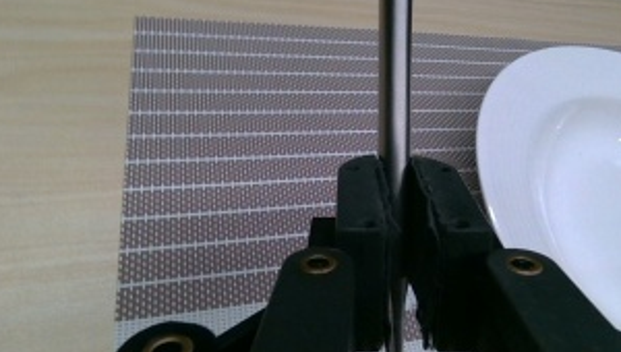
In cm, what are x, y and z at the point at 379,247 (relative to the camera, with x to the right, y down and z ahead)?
(1.2, 1.2, 7.7)

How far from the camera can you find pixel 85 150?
18.4 centimetres

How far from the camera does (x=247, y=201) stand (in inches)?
7.18

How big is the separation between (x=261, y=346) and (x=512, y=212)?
134 mm

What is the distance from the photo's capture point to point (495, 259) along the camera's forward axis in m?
0.071

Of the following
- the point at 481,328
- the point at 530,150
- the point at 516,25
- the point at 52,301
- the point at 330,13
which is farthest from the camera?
the point at 516,25

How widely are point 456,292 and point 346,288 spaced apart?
0.079 ft

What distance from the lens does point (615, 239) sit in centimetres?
19.5

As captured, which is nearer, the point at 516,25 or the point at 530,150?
the point at 530,150

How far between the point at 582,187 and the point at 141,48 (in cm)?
22.3

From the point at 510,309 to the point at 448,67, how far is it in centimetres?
21.6

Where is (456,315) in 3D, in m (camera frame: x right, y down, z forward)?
(0.026, 0.025, 0.078)

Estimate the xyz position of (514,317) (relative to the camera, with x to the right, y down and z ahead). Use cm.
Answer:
(2.9, 2.0, 6.0)

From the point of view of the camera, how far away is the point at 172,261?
16.4 cm

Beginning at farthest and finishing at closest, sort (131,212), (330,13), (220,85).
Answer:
(330,13), (220,85), (131,212)

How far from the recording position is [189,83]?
0.212m

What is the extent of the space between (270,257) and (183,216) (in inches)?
1.43

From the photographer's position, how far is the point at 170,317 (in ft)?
0.504

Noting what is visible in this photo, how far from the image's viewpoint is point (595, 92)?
0.729ft

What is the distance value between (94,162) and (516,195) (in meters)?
0.165

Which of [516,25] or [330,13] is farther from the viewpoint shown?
[516,25]

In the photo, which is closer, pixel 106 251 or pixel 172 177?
pixel 106 251

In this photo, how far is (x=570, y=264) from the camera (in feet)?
0.595
